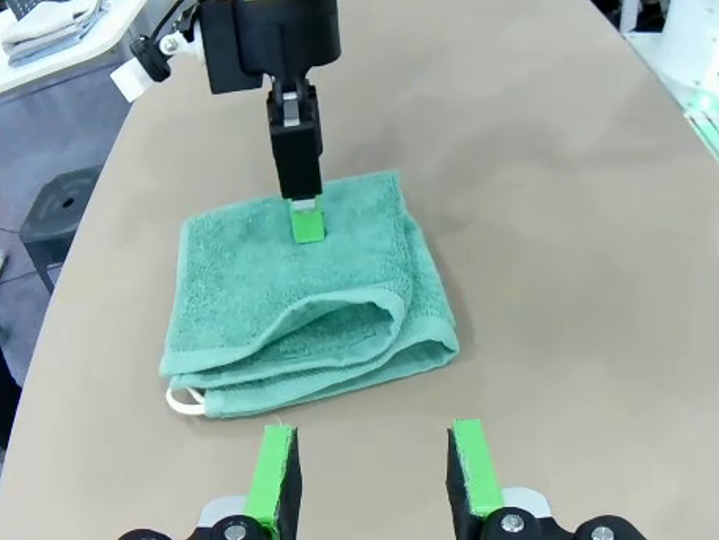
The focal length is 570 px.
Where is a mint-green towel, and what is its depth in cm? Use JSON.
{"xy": [283, 323], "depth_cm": 34.9}
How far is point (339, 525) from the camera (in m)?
0.302
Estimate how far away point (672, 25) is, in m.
0.702
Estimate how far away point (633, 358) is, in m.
0.339
